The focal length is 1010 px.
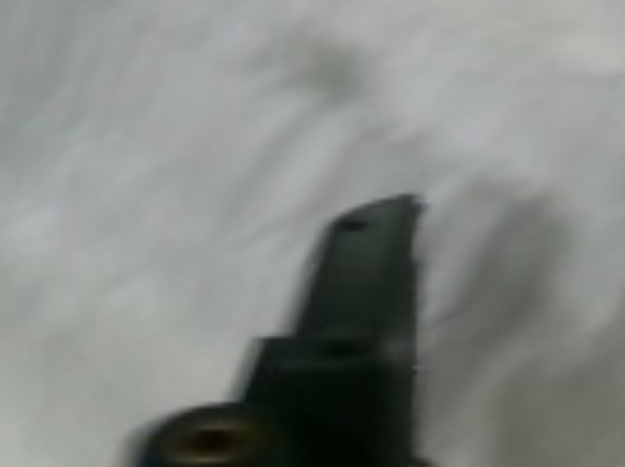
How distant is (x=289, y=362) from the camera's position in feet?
0.253

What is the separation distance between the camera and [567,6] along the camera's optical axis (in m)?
0.252

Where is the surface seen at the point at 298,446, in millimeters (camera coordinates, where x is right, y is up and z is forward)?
(-1, -15, 74)

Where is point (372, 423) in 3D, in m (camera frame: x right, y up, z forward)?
(0.005, -0.014, 0.076)

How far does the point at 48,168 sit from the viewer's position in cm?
27.0

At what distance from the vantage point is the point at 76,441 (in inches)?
8.84

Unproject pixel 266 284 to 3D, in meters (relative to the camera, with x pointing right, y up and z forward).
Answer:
(-0.009, -0.011, 0.219)

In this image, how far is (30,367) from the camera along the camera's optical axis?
242 mm

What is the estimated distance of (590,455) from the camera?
17.2cm

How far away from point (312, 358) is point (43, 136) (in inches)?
8.36

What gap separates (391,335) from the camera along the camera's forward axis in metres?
0.081

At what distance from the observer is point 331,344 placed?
80mm

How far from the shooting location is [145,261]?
238 millimetres
